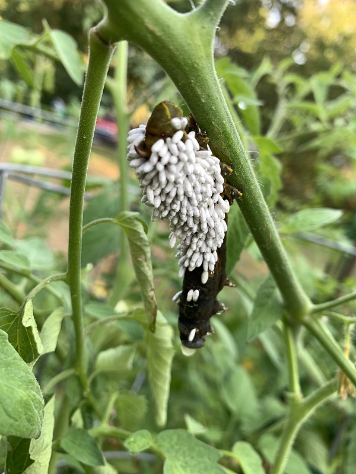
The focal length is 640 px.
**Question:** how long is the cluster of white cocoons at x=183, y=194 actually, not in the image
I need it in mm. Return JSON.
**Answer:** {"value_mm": 36}

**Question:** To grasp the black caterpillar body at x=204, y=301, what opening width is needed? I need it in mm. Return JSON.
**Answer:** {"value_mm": 12}

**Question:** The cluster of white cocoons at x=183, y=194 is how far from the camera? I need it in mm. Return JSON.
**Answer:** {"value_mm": 141}

